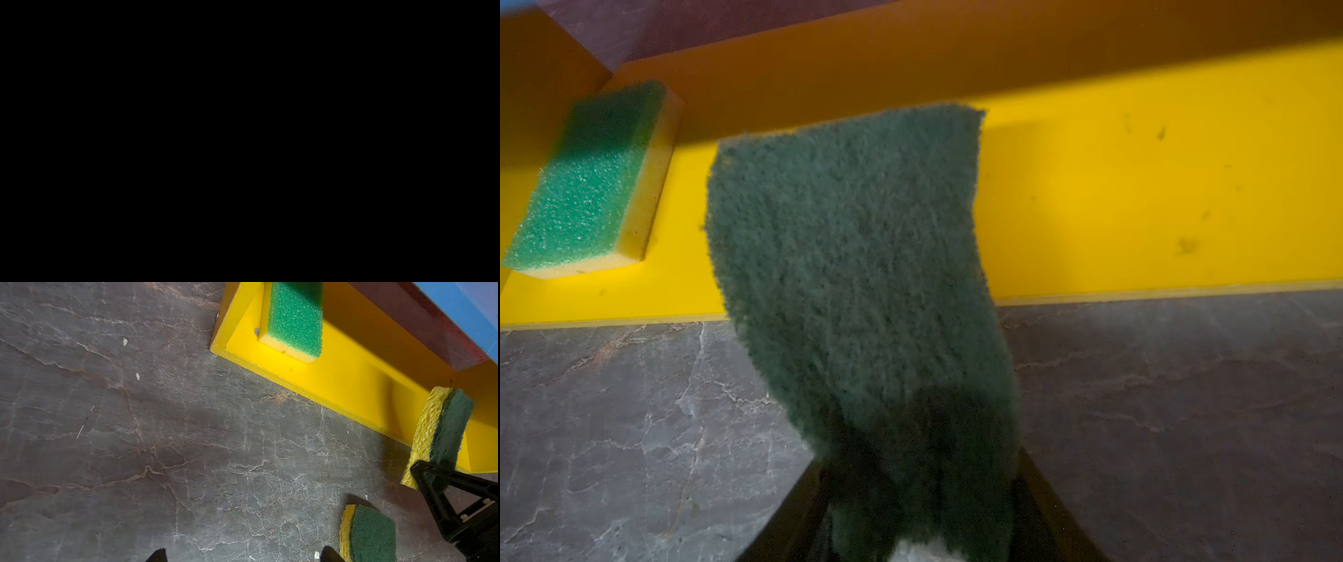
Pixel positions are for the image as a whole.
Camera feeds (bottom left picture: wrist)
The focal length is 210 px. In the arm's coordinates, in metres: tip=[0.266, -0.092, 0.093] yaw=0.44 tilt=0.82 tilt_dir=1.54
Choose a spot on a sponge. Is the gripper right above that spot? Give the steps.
Sponge: at (451, 424)
Going straight down, the gripper lands at: (198, 531)
Gap right in the picture ≈ 0.256 m
Gap up in the picture ≈ 0.096 m
Picture right, in the arm's axes = (cos(yaw), sin(yaw)) = (cos(0.44), sin(0.44)) = (0.905, 0.426)
Picture up, in the arm's axes = (-sin(yaw), cos(yaw)) = (-0.426, 0.905)
Move = gap right · picture right + gap up · picture up = 0.256 · (0.905, 0.426) + 0.096 · (-0.426, 0.905) = (0.191, 0.196) m
Goal = tip + move = (0.266, -0.092) + (0.191, 0.196) = (0.457, 0.104) m
Distance to move = √(0.191² + 0.196²) = 0.274 m
Lined up (within 0.02 m)? 0.274 ≥ 0.02, so no
